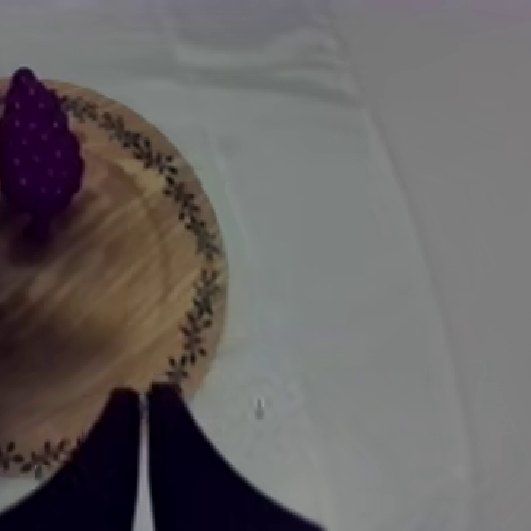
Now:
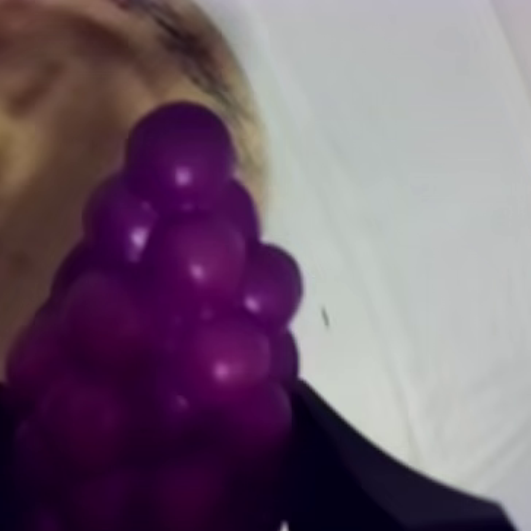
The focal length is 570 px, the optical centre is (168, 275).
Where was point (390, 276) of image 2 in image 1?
[308, 387]
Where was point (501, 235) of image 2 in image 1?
[396, 368]
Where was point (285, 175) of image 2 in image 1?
[239, 302]
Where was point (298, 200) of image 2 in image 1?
[246, 321]
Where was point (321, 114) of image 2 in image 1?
[269, 263]
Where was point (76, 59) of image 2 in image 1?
[109, 194]
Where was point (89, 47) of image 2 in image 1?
[119, 188]
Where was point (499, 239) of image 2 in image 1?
[395, 371]
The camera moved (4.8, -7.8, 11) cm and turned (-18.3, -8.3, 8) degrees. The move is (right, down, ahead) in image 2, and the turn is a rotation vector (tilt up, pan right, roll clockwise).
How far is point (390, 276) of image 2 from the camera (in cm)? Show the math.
Same point in image 1: (308, 387)
Lens distortion: too large to triangulate
Depth by eye ~ 35.4 cm
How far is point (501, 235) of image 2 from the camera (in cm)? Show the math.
Same point in image 1: (396, 368)
Lens distortion: too large to triangulate
Depth by eye ~ 37.2 cm
